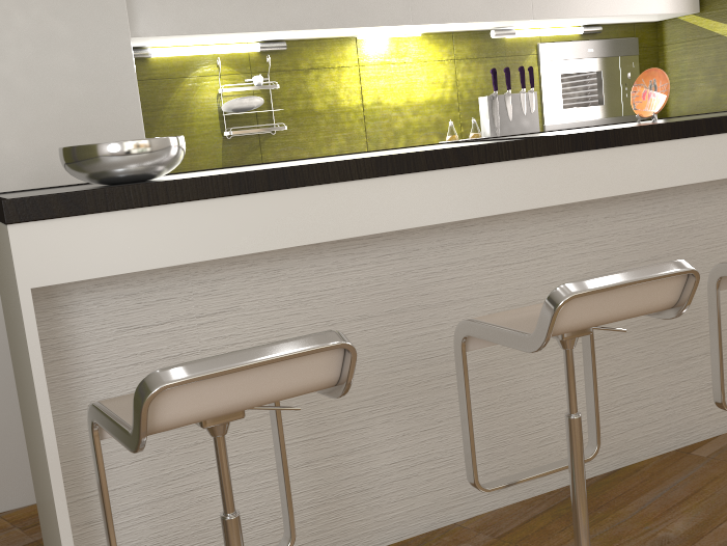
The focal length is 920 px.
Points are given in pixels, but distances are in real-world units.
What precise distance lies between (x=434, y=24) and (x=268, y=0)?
767 mm

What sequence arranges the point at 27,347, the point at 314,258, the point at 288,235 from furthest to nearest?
1. the point at 314,258
2. the point at 288,235
3. the point at 27,347

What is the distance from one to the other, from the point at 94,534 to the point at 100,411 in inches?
28.9

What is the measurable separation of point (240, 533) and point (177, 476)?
0.64 m

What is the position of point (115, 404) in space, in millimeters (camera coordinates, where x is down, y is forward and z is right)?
(247, 1756, -466)

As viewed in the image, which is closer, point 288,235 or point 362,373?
point 288,235

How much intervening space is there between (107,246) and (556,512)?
61.7 inches

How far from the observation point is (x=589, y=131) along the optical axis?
2.83 m

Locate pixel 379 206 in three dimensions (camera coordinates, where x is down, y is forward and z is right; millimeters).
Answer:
(-171, 2354, 40)

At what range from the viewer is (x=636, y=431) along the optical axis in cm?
307

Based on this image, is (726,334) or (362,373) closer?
(362,373)

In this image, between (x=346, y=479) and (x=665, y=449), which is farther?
(x=665, y=449)

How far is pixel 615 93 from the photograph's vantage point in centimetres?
490

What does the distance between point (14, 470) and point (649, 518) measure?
7.17 ft

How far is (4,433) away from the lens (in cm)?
331

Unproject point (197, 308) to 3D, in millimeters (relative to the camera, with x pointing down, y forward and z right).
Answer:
(92, 2387, -425)

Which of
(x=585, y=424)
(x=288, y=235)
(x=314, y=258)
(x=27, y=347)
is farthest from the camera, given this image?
(x=585, y=424)

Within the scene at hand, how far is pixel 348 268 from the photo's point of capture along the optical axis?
256 centimetres

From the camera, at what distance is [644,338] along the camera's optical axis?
3052 millimetres

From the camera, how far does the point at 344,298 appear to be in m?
2.56

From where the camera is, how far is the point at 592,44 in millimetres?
4807

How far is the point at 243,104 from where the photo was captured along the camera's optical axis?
3902mm

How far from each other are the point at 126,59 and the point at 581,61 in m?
2.48
